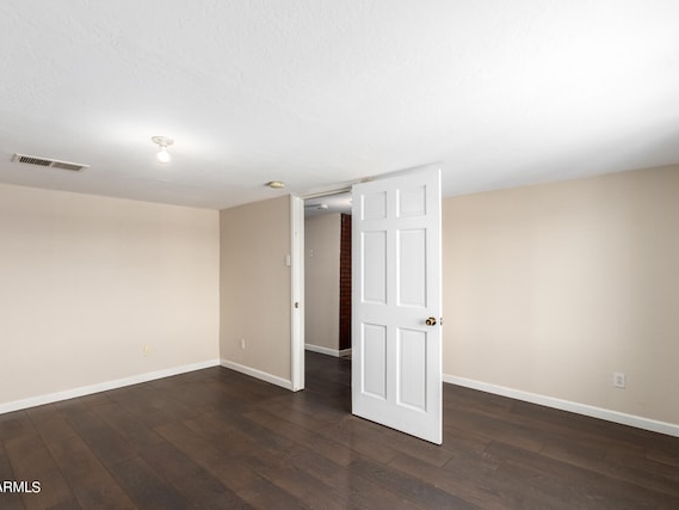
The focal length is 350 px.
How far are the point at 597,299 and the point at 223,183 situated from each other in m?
3.69

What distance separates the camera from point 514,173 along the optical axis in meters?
3.19

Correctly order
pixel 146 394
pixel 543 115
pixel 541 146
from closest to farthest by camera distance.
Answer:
pixel 543 115 < pixel 541 146 < pixel 146 394

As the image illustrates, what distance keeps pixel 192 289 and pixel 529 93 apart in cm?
451

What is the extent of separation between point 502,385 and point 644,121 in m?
2.80

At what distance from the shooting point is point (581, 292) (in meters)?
3.32

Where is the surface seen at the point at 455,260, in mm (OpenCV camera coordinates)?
(1371, 72, 4191)

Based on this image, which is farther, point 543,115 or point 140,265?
point 140,265

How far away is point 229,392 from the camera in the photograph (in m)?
3.97

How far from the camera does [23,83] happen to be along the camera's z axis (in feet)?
5.23

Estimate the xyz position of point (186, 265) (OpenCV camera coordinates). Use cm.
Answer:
(-209, 15, 482)

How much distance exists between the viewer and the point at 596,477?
234 centimetres

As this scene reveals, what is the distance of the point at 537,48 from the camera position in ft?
4.46

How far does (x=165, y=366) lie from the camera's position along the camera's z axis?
15.0 ft

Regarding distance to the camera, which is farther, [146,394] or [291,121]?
[146,394]

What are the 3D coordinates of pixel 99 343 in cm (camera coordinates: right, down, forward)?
(-276, 101, 404)

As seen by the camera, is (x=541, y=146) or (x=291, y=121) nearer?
(x=291, y=121)

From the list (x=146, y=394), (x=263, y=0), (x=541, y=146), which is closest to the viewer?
(x=263, y=0)

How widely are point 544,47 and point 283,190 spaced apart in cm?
292

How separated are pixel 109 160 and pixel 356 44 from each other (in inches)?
91.8

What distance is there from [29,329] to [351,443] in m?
3.43

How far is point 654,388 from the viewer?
2953mm

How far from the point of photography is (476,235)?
403cm
